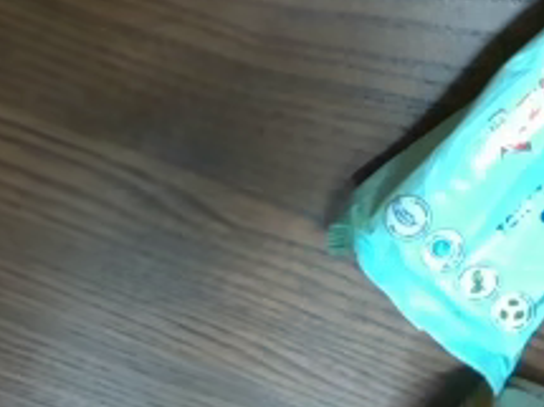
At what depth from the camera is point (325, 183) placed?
279 mm

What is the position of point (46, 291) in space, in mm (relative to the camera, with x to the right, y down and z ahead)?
(-81, 32, 297)

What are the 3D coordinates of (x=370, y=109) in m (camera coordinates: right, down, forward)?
(0.032, -0.031, 0.271)

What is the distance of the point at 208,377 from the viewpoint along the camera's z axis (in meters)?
0.304

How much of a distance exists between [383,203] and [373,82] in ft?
0.135

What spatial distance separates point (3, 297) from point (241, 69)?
0.121m

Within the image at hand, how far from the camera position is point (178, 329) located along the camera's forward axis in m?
0.299

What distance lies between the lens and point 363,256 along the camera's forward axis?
0.261 m

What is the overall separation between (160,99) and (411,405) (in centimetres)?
14.2

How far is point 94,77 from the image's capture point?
27.3 centimetres

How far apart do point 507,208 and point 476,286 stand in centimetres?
2.7

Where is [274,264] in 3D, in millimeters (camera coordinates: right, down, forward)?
(1, 21, 289)

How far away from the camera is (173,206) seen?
0.285 m

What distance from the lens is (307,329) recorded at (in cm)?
29.6

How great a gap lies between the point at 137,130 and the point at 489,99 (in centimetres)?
11.5

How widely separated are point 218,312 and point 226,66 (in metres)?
0.088

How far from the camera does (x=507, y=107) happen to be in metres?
0.244

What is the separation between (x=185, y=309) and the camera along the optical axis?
0.971 feet
